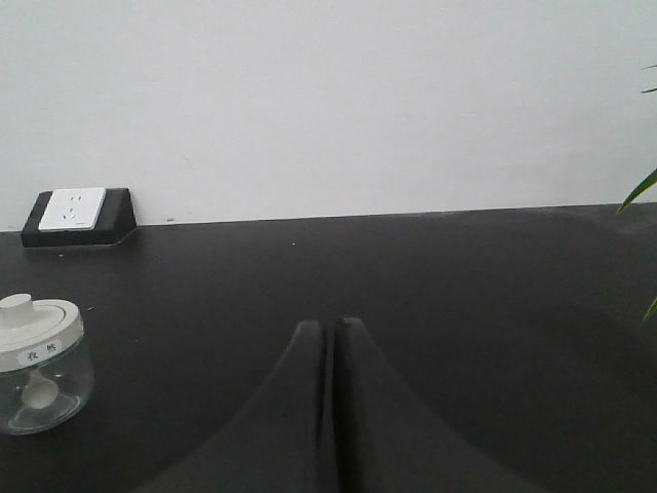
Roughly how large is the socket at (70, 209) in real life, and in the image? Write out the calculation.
Real size ≈ 8.8 cm
Edges: (45, 209), (100, 209)
Apparent size = 100 − 45 = 55 px
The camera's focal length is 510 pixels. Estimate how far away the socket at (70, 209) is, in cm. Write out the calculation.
Depth = focal length × real size ÷ apparent size = 510 × 8.8 ÷ 55 = 81.6 cm
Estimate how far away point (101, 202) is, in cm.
82.3
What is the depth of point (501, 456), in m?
0.341
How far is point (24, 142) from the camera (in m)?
0.838
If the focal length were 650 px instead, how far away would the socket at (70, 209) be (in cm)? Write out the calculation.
Depth = focal length × real size ÷ apparent size = 650 × 8.8 ÷ 55 = 104.0 cm
